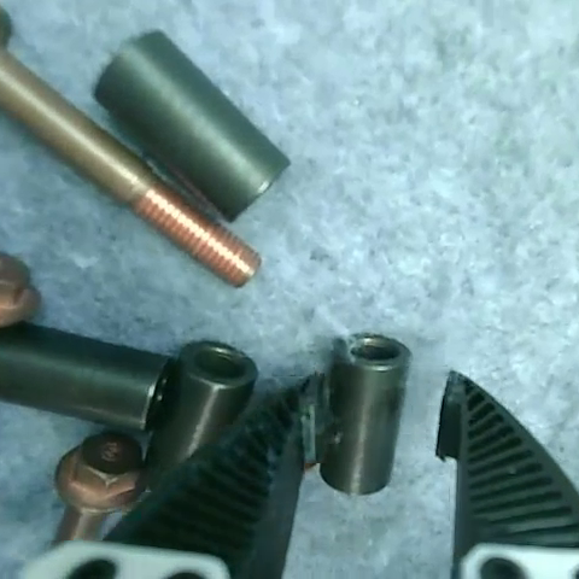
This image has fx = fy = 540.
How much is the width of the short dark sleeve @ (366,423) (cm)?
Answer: 1.5 cm
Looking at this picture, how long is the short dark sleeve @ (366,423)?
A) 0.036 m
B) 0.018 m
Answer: A)
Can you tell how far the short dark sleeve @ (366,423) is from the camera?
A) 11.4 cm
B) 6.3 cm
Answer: A)
